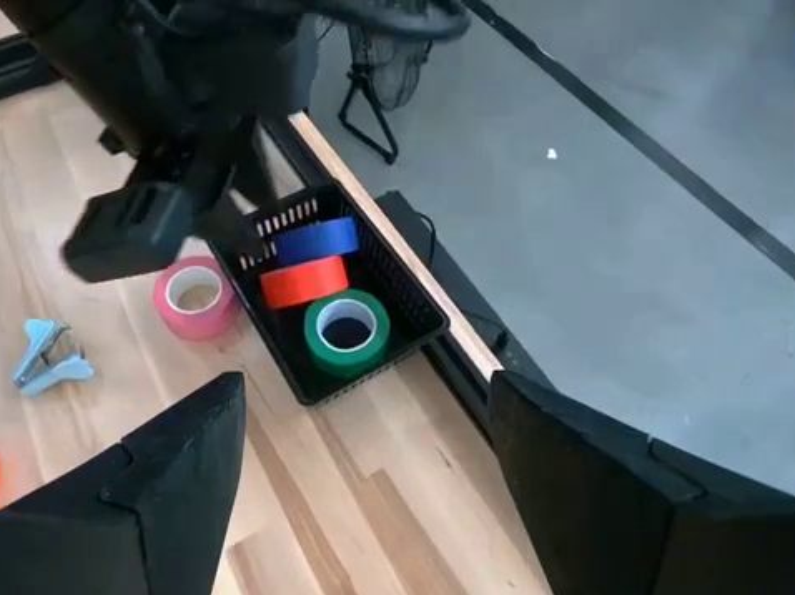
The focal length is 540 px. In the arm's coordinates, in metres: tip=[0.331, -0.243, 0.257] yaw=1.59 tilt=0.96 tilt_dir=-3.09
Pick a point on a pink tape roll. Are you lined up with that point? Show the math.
Pink tape roll: pixel (192, 299)
Spot straight below the gripper: (357, 574)
Error right in the image: about -0.126 m
Error up in the image: about 0.196 m
Image right, in the arm's axes = (cos(yaw), sin(yaw)) = (cos(1.59), sin(1.59)) = (-0.019, 1.000)
Image up, in the arm's axes = (-sin(yaw), cos(yaw)) = (-1.000, -0.019)
Move = error right * image right + error up * image up = -0.126 * (-0.019, 1.000) + 0.196 * (-1.000, -0.019) = (-0.194, -0.130) m
New position = tip + move = (0.331, -0.243) + (-0.194, -0.130) = (0.137, -0.373) m
Distance to move = sqrt((-0.194)^2 + (-0.130)^2) = 0.234 m
Lined up (within 0.02 m)? 0.234 >= 0.02, so no
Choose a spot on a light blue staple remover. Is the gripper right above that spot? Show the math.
Light blue staple remover: pixel (45, 359)
Spot straight below the gripper: (357, 574)
Error right in the image: about -0.224 m
Error up in the image: about 0.138 m
Image right, in the arm's axes = (cos(yaw), sin(yaw)) = (cos(1.59), sin(1.59)) = (-0.019, 1.000)
Image up, in the arm's axes = (-sin(yaw), cos(yaw)) = (-1.000, -0.019)
Move = error right * image right + error up * image up = -0.224 * (-0.019, 1.000) + 0.138 * (-1.000, -0.019) = (-0.134, -0.227) m
New position = tip + move = (0.331, -0.243) + (-0.134, -0.227) = (0.197, -0.470) m
Distance to move = sqrt((-0.134)^2 + (-0.227)^2) = 0.264 m
Lined up (within 0.02 m)? 0.264 >= 0.02, so no
